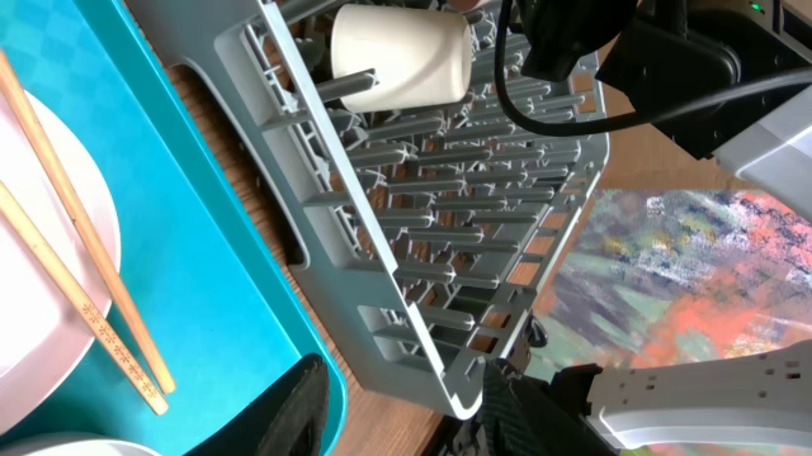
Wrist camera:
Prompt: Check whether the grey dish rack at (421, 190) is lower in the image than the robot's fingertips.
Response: No.

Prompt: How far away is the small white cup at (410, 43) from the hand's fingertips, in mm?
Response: Something like 227 mm.

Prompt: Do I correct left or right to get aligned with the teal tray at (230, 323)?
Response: Confirmed: left.

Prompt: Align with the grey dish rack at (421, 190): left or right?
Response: Pretty sure it's right.

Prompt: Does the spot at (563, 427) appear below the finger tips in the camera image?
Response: Yes.

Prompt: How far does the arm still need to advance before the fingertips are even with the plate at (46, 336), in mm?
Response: 84 mm.

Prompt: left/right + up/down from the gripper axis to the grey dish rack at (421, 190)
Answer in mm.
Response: Shift 13 mm to the right and 58 mm down.

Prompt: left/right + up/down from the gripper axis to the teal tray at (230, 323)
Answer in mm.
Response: To center the teal tray at (230, 323) on the tool axis, the gripper moves 120 mm to the left and 110 mm down.

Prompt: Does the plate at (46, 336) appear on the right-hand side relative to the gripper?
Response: no

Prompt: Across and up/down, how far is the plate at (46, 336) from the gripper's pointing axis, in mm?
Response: In the gripper's frame, pointing the fingers straight at the plate at (46, 336) calls for a shift of 175 mm to the left and 62 mm down.

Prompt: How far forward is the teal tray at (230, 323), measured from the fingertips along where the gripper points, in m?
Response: The teal tray at (230, 323): 0.152 m.

